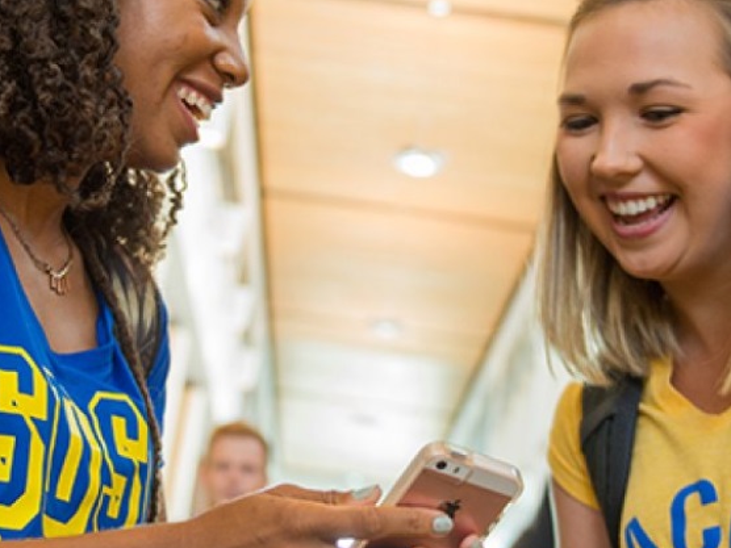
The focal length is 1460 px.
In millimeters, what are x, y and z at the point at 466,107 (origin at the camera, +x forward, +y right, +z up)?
(10464, 709, 1185)

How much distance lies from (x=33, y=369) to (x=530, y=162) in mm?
9767

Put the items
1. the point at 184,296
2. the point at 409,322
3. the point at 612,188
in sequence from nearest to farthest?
the point at 612,188, the point at 184,296, the point at 409,322

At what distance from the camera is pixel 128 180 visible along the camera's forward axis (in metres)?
2.28

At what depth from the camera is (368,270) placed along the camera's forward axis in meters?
13.8

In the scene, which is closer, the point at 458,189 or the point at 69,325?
the point at 69,325

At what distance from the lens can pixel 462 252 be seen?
1318 cm

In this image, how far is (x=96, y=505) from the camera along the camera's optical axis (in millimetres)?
1686

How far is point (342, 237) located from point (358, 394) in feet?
18.4

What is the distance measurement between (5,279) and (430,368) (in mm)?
15259

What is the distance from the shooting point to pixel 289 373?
1820 cm

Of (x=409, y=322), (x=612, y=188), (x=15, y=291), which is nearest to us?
(x=15, y=291)

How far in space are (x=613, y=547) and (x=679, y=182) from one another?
1.71ft

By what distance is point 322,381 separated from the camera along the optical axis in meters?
18.2

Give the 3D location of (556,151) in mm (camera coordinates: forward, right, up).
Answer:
(2229, 287, 184)

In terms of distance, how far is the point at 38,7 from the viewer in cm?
175

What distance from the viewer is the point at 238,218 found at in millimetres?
12062

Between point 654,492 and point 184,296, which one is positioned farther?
point 184,296

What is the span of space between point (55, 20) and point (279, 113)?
30.2ft

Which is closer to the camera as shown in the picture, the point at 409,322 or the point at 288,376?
the point at 409,322

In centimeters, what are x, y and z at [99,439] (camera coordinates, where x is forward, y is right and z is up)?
(173, -32, -20)

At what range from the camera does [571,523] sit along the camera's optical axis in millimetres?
2181

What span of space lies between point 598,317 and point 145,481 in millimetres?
802
